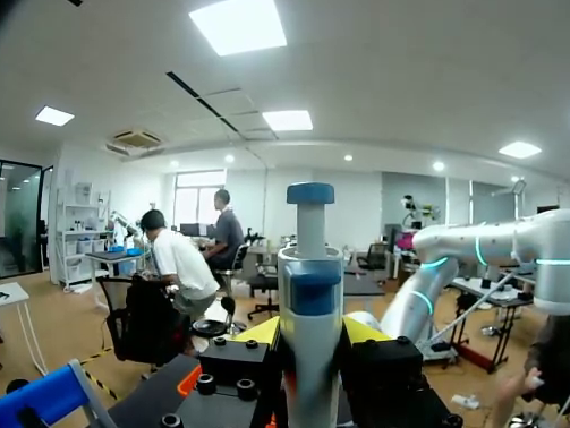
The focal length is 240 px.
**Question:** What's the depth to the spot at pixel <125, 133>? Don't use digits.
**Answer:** Three hundred eighteen centimetres

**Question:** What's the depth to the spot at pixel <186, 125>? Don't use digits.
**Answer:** Three hundred twenty-one centimetres

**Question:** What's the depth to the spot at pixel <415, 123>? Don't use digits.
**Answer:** Two hundred seventy-three centimetres

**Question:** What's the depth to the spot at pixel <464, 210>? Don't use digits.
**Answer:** Four hundred seventy-three centimetres

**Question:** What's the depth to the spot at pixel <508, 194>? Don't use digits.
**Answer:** Four hundred thirty-five centimetres

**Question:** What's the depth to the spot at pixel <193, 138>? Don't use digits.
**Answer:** Three hundred eighty-four centimetres

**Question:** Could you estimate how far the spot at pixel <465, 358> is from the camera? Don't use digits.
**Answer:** One hundred fifty-three centimetres

